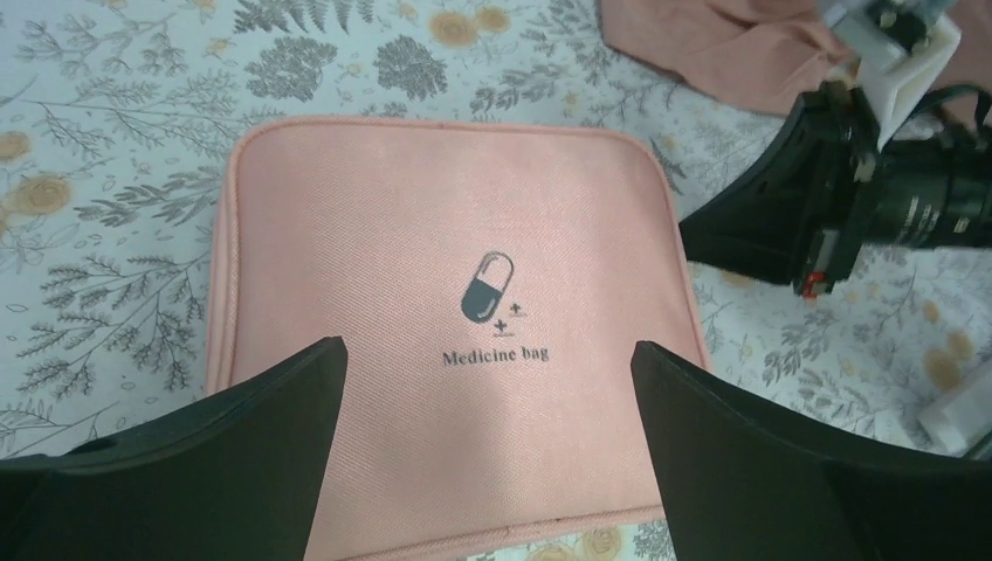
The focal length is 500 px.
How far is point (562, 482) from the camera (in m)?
0.237
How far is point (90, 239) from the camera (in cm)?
30.5
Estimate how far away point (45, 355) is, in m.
0.280
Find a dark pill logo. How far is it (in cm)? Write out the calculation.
Position in the image: (494, 274)
Edges: (471, 319), (504, 254)
Apparent size = √((504 - 471)² + (319 - 254)²) = 73 px
True size ≈ 3.8 cm
Distance = focal length × true size / apparent size = 500 × 3.8 / 73 = 26.0 cm
